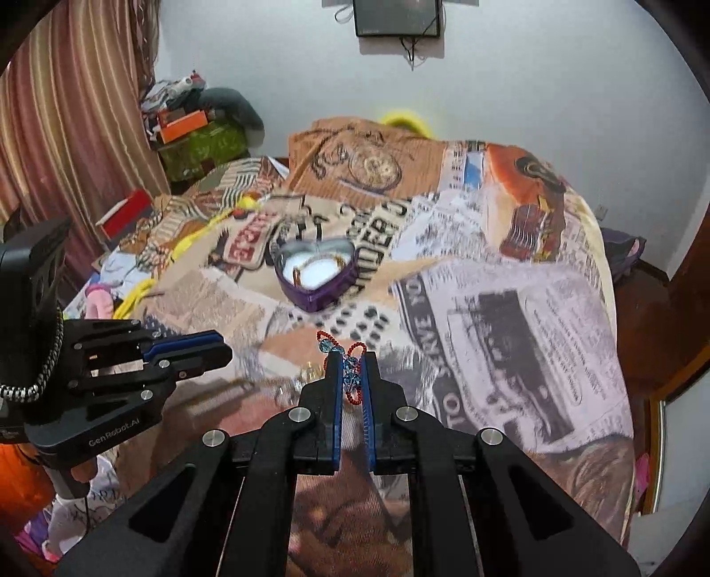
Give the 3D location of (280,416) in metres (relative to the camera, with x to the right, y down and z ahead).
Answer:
(-0.021, 0.039, 0.078)

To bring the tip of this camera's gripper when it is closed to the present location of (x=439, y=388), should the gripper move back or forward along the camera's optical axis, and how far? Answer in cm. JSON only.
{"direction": "forward", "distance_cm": 6.1}

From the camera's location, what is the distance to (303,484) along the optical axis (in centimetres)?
13.1

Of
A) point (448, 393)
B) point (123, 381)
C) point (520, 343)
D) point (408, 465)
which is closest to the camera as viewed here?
point (408, 465)

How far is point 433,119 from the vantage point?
1.12 meters

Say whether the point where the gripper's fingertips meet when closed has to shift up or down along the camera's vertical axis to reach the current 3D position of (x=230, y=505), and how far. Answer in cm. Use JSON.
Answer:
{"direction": "down", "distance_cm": 2.3}

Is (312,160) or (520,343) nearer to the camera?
(520,343)

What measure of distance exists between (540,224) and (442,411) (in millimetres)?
461

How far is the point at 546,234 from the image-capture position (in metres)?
0.41

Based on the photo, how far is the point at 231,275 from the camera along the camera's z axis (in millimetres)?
352

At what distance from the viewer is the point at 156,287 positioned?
1.320 ft

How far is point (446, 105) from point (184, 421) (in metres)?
1.47

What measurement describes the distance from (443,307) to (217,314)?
0.26 metres

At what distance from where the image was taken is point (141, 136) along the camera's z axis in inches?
46.44

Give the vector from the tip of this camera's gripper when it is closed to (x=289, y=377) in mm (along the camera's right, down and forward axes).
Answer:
(-46, 30, 79)

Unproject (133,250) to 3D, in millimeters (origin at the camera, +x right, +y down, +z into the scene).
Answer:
(-706, -142, 703)

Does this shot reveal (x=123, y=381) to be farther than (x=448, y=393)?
No

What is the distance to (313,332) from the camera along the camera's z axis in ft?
0.78

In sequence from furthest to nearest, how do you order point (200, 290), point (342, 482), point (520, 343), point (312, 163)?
point (312, 163) → point (200, 290) → point (520, 343) → point (342, 482)

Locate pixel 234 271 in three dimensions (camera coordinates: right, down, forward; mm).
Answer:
(-155, -29, 357)

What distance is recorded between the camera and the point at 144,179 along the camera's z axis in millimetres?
1332

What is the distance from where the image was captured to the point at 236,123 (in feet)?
4.58

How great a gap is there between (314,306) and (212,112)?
1565mm

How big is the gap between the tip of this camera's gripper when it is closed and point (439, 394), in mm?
96

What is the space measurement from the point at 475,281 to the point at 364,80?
4.413 feet

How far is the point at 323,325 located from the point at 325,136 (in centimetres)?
53.8

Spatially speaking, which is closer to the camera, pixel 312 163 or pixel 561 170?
pixel 312 163
